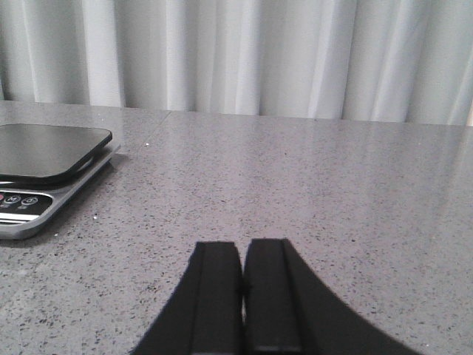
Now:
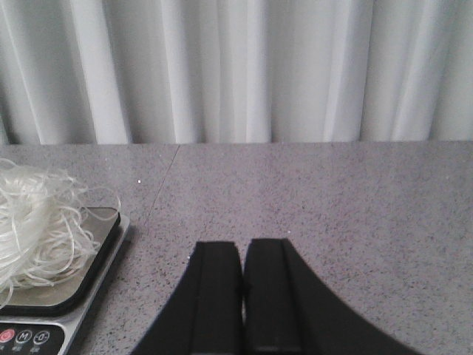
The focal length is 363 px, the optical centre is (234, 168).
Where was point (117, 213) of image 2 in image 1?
[109, 132]
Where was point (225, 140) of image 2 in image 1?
[215, 110]
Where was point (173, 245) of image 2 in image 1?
[160, 167]
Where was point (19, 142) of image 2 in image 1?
[14, 99]
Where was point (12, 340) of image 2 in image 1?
[1, 201]
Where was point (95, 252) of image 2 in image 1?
[85, 151]
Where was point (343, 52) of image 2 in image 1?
[329, 30]
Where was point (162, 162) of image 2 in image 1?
[154, 119]
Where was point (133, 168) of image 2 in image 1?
[125, 121]
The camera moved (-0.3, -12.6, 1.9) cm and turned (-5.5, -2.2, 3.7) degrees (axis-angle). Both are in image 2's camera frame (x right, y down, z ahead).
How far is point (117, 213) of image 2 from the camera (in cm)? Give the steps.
Match in image 1: (109, 132)
Lens distortion: small
Without the rotation = (109, 132) rotated by (5.5, 2.2, -3.7) degrees = (120, 105)
Shift in y = 105 - 213 = -108 px
Pixels from centre = 105 - 168 = -63 px
Depth = (focal length · move down - pixels from centre · move ahead) / shift = (363 · (-12.6) - (-63) · 1.9) / (-108) = (-4573.8 - (-119.7)) / (-108) = -4454.1 / (-108) = 41.2 cm
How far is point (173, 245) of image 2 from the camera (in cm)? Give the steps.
Match in image 1: (160, 167)
Lens distortion: small
Without the rotation = (160, 167) rotated by (5.5, 2.2, -3.7) degrees = (173, 137)
Shift in y = 137 - 245 = -108 px
Pixels from centre = 137 - 168 = -31 px
Depth = (focal length · move down - pixels from centre · move ahead) / shift = (363 · (-12.6) - (-31) · 1.9) / (-108) = (-4573.8 - (-58.9)) / (-108) = -4514.9 / (-108) = 41.8 cm
